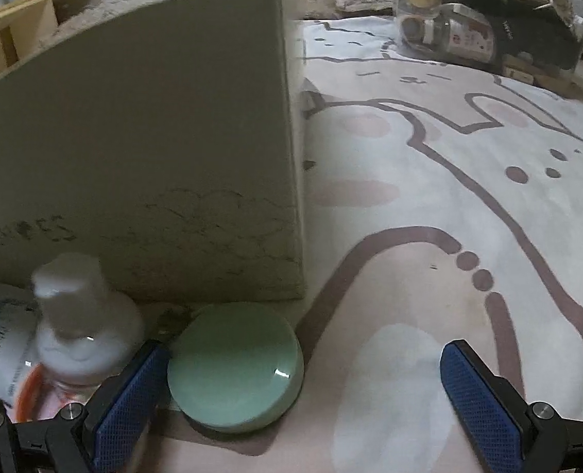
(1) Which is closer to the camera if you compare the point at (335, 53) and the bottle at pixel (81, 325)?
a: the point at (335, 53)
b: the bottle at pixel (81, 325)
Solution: b
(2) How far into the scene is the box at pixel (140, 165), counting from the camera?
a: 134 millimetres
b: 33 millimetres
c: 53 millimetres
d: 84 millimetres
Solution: d
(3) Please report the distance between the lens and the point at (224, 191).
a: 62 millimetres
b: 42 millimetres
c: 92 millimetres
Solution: c
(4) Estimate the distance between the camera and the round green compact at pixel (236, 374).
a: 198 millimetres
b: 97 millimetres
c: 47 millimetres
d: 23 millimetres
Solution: b
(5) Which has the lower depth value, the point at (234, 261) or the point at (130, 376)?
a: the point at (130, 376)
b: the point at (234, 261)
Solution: a
